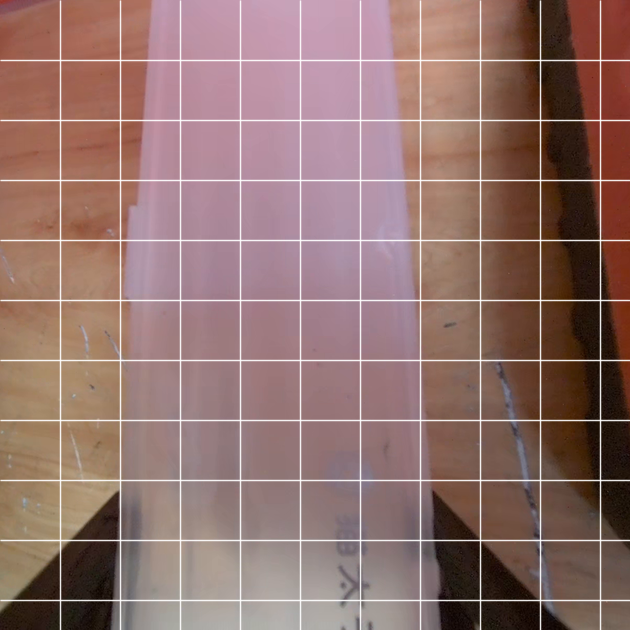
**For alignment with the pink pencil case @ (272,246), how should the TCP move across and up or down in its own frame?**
0.1 in to the left and 2.3 in up in the tool frame.

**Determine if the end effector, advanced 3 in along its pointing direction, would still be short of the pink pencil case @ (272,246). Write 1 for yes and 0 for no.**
0

